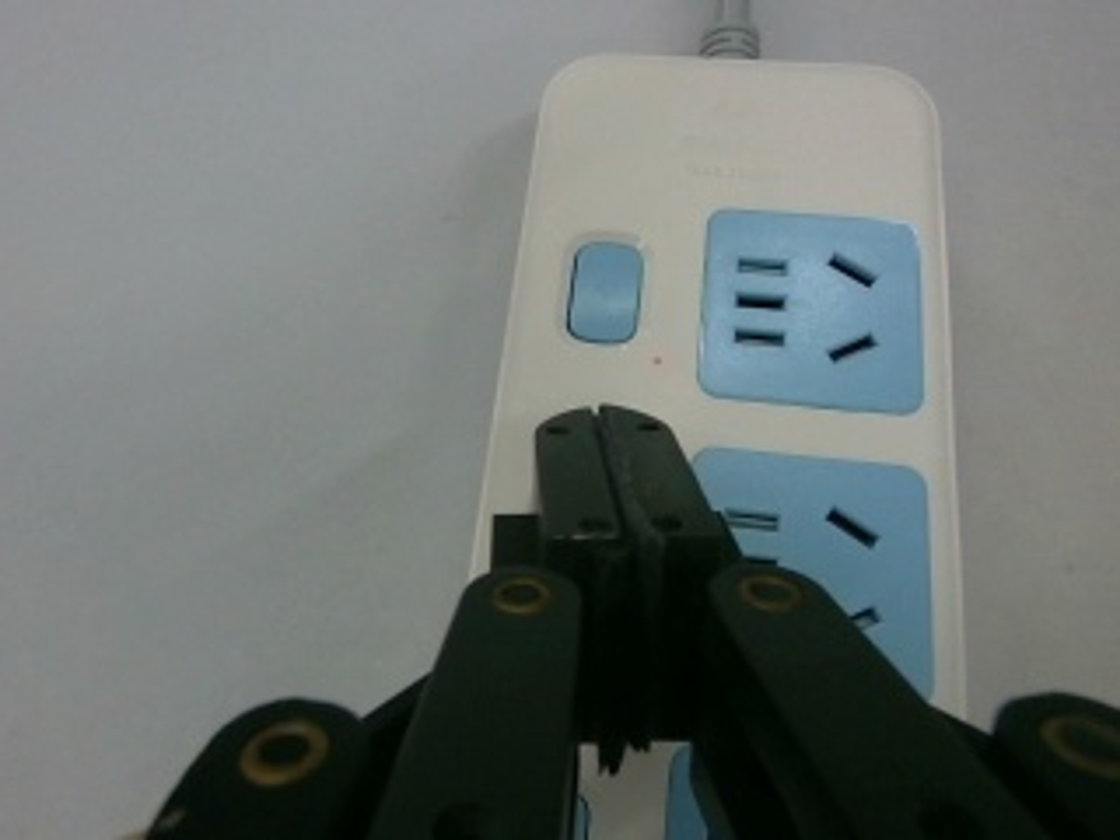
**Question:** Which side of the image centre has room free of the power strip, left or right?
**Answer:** left

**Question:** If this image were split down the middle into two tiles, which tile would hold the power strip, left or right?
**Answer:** right

